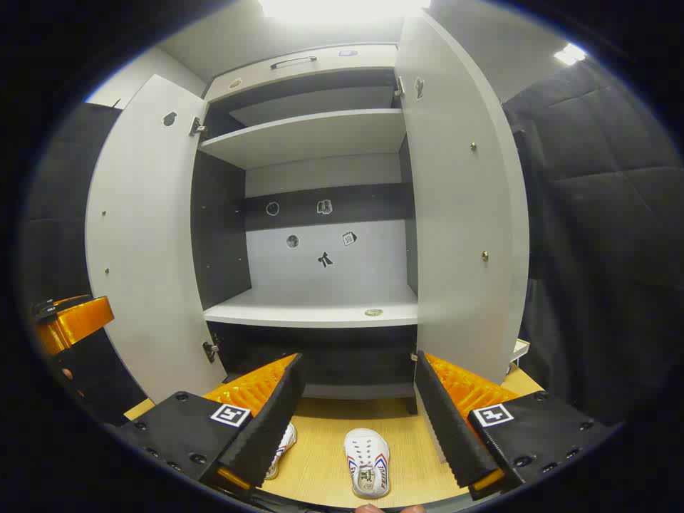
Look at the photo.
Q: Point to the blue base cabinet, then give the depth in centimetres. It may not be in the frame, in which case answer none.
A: none
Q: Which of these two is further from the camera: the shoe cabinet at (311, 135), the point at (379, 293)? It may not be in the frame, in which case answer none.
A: point at (379, 293)
